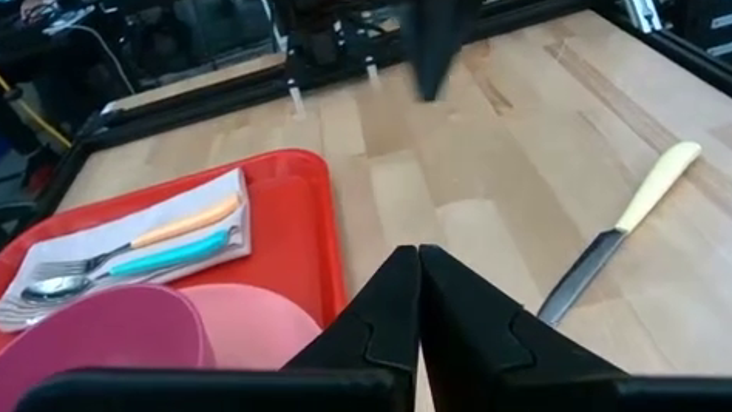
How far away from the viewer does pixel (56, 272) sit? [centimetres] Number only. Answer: 46.0
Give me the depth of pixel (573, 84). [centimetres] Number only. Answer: 52.1
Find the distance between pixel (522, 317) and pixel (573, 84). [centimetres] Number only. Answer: 50.9
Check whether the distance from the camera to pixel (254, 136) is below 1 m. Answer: Yes
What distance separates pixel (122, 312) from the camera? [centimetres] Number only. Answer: 30.9
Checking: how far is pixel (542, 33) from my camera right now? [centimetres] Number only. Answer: 63.0
